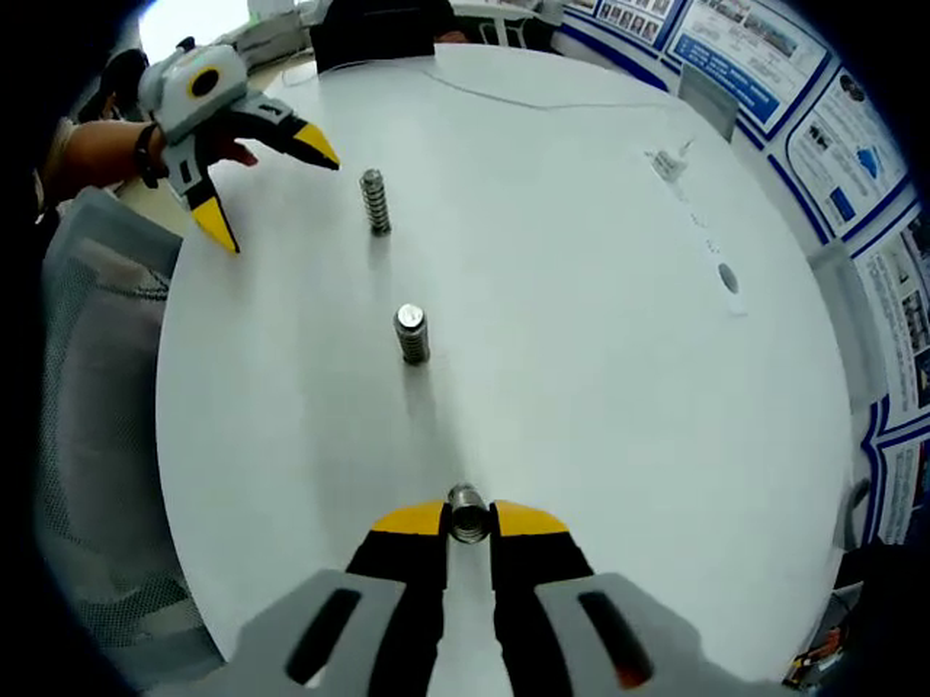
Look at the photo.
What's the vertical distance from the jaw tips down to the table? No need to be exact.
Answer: 4 centimetres.
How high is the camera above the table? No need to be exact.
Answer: 18 centimetres.
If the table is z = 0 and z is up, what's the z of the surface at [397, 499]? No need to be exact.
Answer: 0 centimetres.
